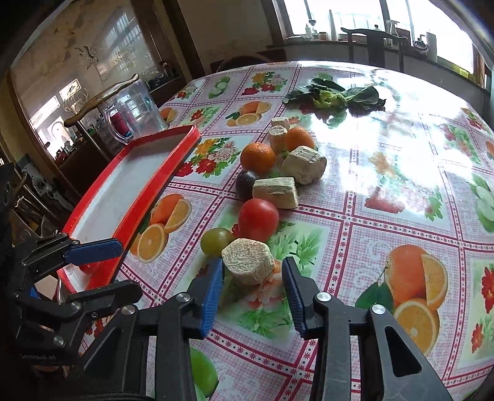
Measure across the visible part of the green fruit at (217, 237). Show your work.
True size ~ 2.6 cm
Endpoints: (204, 253), (226, 228)
Apparent size = sqrt((226 - 204)**2 + (253 - 228)**2) = 33 px
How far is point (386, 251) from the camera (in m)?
0.116
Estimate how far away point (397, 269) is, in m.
0.105
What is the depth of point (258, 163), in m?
0.182
